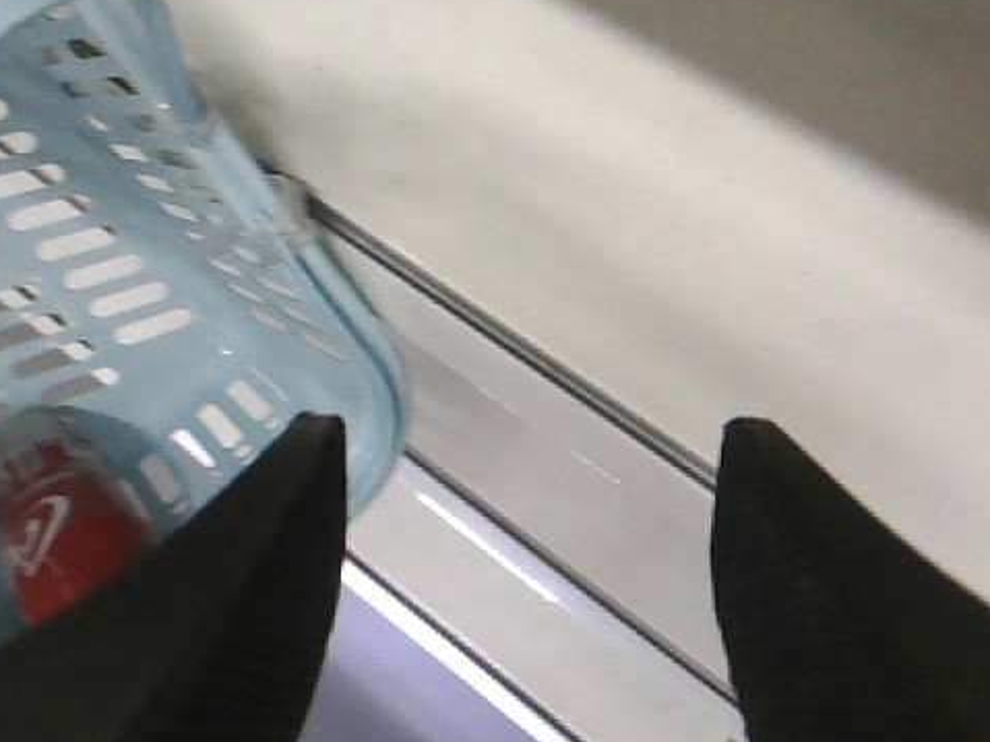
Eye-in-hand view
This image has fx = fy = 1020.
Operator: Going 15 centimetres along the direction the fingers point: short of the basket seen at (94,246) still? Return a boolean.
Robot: true
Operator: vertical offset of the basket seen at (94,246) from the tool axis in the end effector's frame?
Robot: down 7.9 centimetres
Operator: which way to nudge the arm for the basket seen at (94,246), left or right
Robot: left
